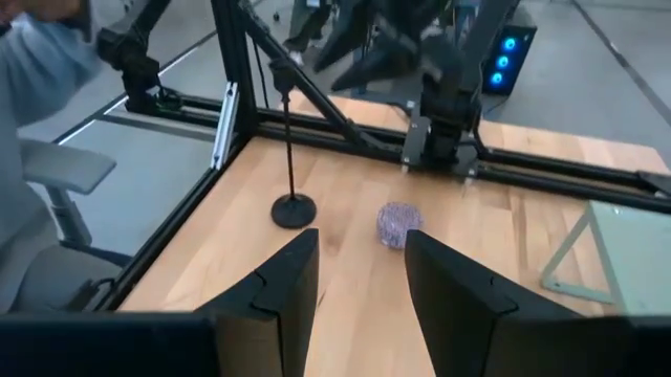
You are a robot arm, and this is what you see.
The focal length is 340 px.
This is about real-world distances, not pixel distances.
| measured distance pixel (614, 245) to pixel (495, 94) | 242 cm. |
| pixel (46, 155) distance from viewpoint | 72 cm. |
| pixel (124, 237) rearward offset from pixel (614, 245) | 117 cm. |
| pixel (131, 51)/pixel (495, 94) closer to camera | Pixel (131, 51). |
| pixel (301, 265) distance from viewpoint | 8 cm. |
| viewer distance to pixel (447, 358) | 8 cm. |
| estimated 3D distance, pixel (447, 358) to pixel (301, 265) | 4 cm. |
